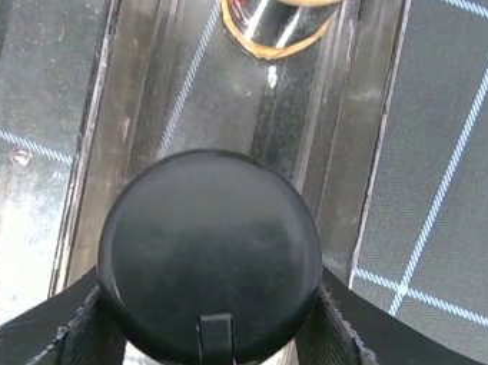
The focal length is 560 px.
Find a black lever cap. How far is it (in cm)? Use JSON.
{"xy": [211, 266], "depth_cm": 9.9}
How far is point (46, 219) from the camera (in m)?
0.215
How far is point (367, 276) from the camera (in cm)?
21.2
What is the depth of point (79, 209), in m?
0.211
